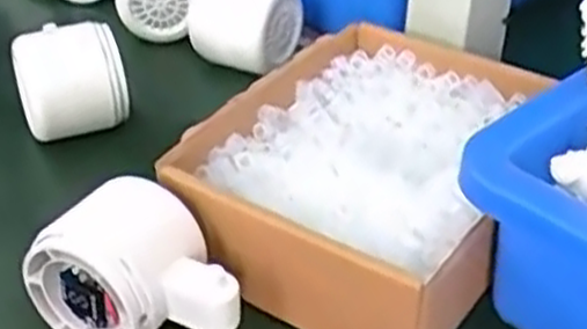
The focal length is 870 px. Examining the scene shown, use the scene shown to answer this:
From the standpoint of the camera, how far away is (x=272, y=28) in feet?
1.702

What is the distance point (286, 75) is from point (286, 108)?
0.017 metres

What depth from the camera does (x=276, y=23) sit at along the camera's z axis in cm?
52.0

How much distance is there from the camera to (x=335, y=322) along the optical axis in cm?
34.9

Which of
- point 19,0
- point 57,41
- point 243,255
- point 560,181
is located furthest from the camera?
point 19,0

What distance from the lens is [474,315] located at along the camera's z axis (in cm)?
37.5

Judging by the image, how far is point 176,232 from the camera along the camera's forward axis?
1.155 ft

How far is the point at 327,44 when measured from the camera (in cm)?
46.0

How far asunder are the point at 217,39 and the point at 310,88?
0.105 m

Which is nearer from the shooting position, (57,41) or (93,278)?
(93,278)

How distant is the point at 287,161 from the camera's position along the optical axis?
1.319 feet

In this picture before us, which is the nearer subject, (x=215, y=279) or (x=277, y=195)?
(x=215, y=279)

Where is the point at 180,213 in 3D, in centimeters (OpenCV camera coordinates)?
(-4.6, 2.0, 35.6)

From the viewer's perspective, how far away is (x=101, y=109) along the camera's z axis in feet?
1.516

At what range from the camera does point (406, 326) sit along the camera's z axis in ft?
1.076

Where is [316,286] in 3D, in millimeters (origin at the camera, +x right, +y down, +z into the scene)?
(9, 48, 345)

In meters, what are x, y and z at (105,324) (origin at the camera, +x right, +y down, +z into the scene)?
(-0.074, 0.063, 0.343)

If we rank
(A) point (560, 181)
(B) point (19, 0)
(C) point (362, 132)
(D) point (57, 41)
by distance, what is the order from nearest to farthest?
(A) point (560, 181), (C) point (362, 132), (D) point (57, 41), (B) point (19, 0)

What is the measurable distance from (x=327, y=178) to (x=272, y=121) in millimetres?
54

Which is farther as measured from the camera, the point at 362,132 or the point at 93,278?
the point at 362,132

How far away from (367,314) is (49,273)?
12.5cm

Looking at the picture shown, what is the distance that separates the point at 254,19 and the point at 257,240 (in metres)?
0.195

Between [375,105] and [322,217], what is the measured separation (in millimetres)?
99
